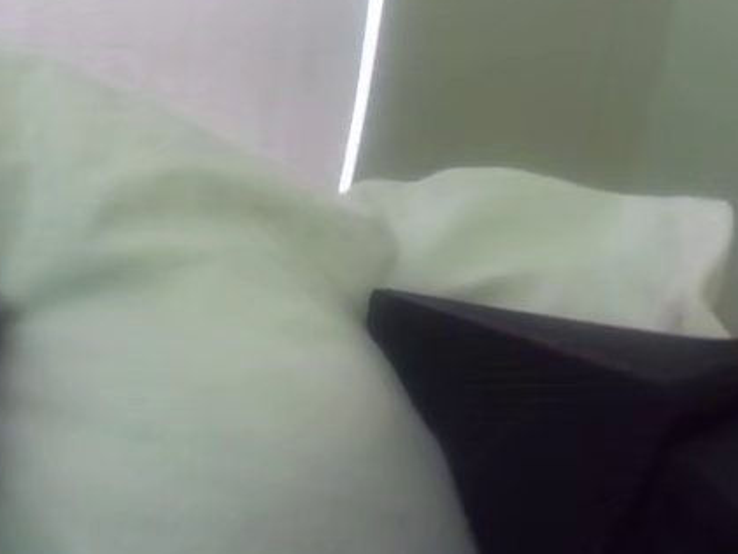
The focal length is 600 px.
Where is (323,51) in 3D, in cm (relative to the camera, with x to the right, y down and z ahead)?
(-4.1, -22.8, 58.5)

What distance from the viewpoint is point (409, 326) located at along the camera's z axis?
10.1 cm

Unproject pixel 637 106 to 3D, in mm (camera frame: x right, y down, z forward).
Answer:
(655, -352, 1287)

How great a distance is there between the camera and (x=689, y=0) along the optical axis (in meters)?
1.14

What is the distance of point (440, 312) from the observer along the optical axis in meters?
0.09

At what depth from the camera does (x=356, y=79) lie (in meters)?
0.64

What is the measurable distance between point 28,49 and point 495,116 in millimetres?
667

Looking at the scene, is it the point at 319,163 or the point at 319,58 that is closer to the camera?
the point at 319,58

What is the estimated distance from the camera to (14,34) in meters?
0.37

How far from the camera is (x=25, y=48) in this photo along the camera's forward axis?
1.246ft

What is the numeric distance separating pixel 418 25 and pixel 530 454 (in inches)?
26.07

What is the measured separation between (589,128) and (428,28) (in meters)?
0.59

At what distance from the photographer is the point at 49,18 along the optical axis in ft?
1.25

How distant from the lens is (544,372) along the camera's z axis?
7.6 cm

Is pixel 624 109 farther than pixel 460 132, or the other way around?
pixel 624 109

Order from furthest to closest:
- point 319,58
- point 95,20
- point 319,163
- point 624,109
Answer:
point 624,109 > point 319,163 > point 319,58 > point 95,20

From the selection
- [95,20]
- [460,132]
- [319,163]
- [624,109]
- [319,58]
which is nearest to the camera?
[95,20]

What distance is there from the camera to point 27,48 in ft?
1.25

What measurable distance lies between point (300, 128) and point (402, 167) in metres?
0.19

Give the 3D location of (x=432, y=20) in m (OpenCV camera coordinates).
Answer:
(0.087, -0.297, 0.674)

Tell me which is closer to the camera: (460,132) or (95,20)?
(95,20)

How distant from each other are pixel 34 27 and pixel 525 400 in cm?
45.1
